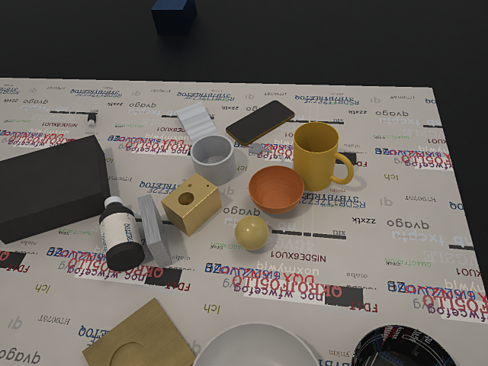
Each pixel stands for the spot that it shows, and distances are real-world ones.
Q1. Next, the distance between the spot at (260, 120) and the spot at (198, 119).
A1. 13.6 cm

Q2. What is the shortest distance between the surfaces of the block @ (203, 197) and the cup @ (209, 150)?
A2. 1.8 cm

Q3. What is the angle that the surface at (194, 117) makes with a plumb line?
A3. 73 deg

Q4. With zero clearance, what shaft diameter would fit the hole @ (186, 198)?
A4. 2.8 cm

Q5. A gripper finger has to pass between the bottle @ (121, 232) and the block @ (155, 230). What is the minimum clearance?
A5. 1.5 cm

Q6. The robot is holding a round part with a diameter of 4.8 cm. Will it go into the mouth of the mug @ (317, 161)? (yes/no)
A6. yes

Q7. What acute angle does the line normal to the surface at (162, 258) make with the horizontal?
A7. 0 deg

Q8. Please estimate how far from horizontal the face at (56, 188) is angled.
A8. 0 deg

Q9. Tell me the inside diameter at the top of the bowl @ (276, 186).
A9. 9.4 cm

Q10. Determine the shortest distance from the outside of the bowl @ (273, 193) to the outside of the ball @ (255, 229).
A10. 1.8 cm

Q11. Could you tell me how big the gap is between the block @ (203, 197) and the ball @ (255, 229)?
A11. 6.4 cm

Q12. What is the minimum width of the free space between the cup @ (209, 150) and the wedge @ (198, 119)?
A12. 5.8 cm

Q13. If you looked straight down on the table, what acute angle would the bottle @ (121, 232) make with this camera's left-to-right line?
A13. 68 deg

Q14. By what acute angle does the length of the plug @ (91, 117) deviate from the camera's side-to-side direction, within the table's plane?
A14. 80 deg

